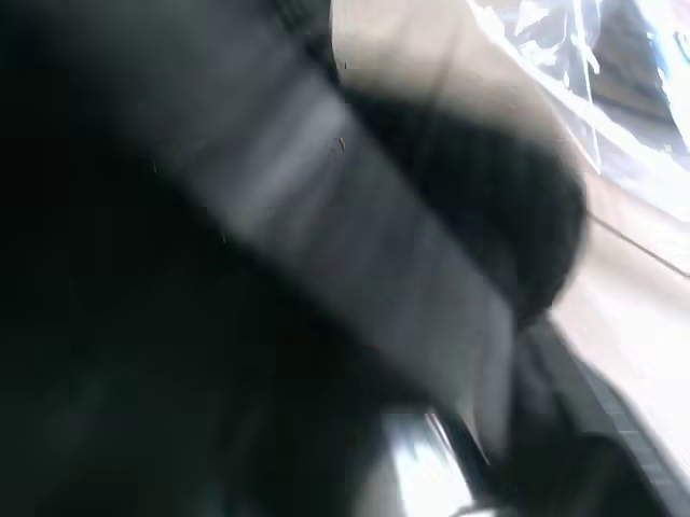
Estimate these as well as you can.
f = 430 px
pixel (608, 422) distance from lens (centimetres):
6.6
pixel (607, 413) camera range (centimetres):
6.7
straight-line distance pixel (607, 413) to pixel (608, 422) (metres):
0.002
